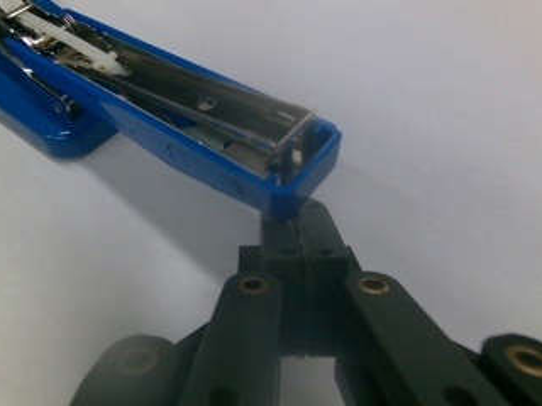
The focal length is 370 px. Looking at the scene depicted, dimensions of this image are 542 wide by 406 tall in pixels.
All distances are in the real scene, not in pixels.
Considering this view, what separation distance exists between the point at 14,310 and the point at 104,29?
0.094 metres

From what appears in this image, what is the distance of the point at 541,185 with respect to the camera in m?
0.146

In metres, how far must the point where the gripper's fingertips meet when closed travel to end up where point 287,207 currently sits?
0.032

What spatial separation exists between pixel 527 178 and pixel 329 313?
4.62 inches

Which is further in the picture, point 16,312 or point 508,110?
point 508,110

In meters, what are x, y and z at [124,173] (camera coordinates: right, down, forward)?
(-0.053, -0.011, 0.131)

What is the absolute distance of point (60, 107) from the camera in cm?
12.4

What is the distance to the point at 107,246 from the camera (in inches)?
4.60

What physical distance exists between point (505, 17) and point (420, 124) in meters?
0.106

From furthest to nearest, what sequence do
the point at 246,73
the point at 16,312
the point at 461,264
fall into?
1. the point at 246,73
2. the point at 461,264
3. the point at 16,312

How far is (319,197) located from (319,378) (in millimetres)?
60

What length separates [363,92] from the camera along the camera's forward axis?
0.541 ft

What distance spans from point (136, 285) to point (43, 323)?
1.08 inches

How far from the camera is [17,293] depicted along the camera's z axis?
10.6cm

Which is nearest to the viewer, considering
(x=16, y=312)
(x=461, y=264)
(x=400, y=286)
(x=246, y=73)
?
(x=400, y=286)

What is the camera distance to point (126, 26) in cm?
17.5

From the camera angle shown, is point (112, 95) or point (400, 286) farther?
point (112, 95)

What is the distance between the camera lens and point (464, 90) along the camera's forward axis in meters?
0.171

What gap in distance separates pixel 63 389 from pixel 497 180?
0.163 m

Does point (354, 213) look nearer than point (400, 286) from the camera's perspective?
No

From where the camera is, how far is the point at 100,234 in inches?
4.67

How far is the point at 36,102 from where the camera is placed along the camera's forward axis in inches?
5.06

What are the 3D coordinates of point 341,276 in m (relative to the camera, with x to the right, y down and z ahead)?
(0.015, 0.015, 0.077)

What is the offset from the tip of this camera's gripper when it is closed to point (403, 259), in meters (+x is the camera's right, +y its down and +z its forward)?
(0.040, 0.013, 0.012)

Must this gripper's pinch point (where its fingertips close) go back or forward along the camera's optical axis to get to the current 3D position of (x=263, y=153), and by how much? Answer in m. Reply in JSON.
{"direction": "back", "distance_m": 0.034}

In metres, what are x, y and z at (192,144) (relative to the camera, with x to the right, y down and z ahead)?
(-0.017, -0.013, 0.079)

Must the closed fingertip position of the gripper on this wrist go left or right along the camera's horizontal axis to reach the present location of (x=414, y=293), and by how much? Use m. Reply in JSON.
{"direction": "right", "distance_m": 0.041}
